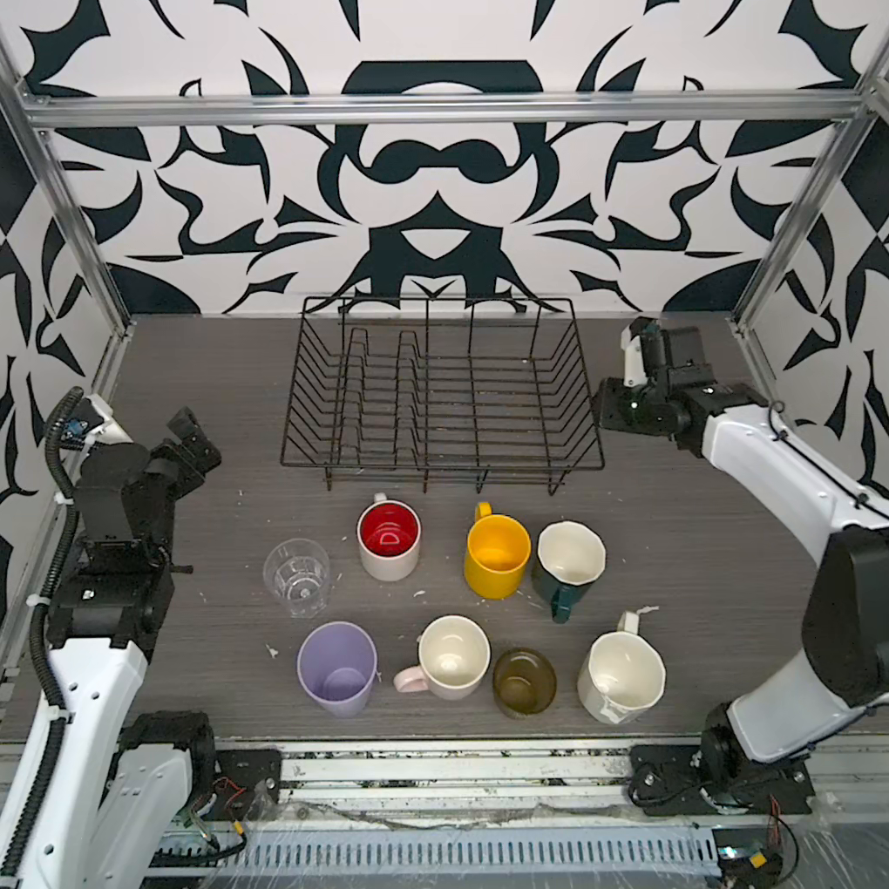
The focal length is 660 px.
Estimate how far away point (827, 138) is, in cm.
100.2
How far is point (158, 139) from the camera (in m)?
1.010
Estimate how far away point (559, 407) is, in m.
1.067
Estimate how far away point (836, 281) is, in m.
1.039
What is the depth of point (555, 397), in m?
1.083
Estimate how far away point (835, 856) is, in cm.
71.0
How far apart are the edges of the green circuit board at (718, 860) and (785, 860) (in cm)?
7.1
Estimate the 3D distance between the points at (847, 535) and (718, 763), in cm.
34.0
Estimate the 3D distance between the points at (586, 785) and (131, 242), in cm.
106.2
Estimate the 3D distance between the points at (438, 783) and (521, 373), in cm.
62.7
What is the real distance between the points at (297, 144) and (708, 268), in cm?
75.5
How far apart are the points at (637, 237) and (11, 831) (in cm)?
112.1
